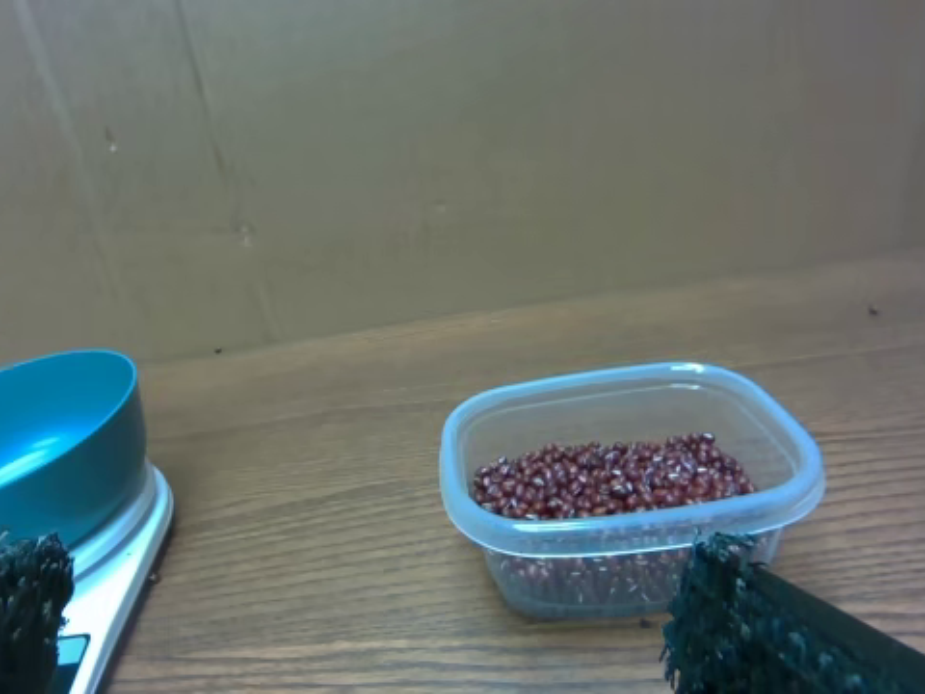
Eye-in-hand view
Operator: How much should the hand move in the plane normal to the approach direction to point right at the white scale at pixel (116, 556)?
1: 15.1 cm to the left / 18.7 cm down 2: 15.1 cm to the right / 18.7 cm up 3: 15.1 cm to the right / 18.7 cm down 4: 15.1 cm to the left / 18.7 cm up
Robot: 1: 15.1 cm to the left / 18.7 cm down
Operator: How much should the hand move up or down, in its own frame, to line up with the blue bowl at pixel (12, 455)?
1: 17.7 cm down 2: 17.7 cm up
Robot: 1: 17.7 cm down
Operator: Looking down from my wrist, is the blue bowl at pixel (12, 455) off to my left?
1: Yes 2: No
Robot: 1: Yes
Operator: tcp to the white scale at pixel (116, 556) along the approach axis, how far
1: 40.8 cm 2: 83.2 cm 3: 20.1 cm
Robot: 3: 20.1 cm
